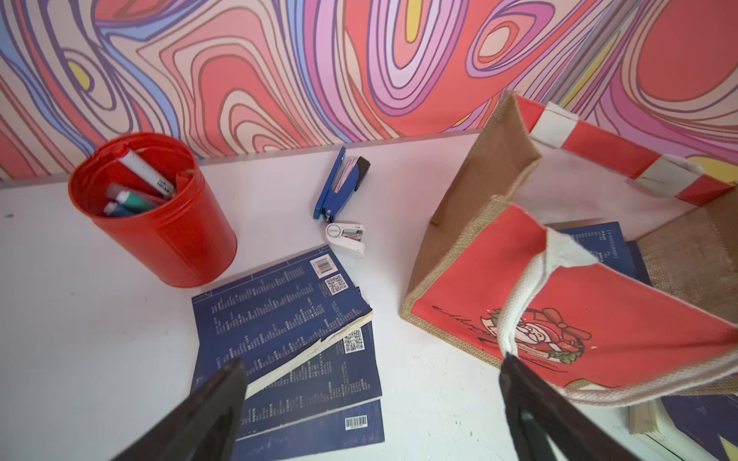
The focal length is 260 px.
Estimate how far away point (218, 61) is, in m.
0.383
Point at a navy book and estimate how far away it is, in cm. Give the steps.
Position in the image: (280, 314)
Edge pixels: (245, 277), (300, 364)
Span in pixels = √((300 - 245)² + (364 - 277)²) = 103 px
Actual span ≈ 13.2 cm
Distance from the camera = focal length · actual span / span in pixels = 260 · 13.2 / 103 = 33.3 cm
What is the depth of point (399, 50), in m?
0.467
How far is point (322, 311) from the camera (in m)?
0.329
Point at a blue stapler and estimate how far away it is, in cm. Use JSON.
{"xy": [349, 168], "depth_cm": 48.2}
